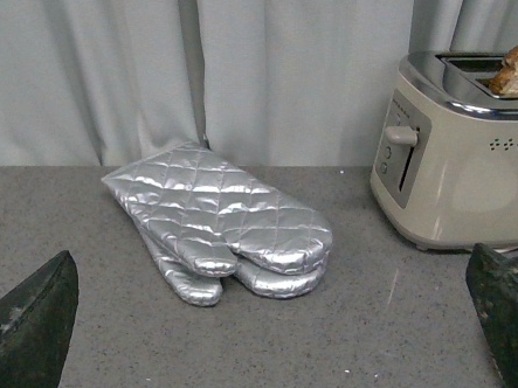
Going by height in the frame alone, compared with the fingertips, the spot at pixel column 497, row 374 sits lower.
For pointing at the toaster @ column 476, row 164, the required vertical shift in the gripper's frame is down.
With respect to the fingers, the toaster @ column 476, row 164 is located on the right.
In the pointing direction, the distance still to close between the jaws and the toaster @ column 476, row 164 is 31.7 cm.
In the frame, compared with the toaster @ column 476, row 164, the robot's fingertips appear lower.
